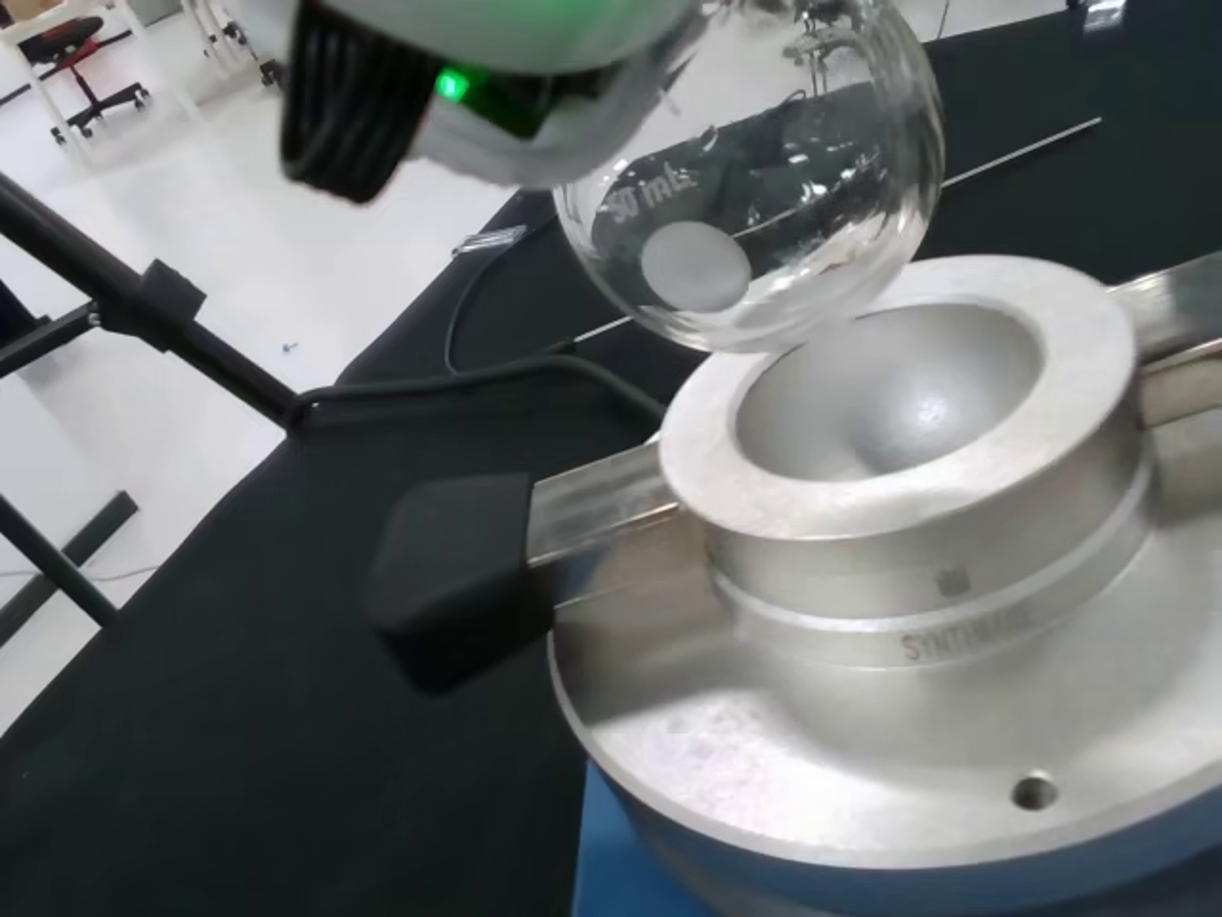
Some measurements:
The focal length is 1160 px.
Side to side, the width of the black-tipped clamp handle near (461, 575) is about 1.1 inches.
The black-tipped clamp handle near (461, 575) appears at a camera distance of 7.8 inches.
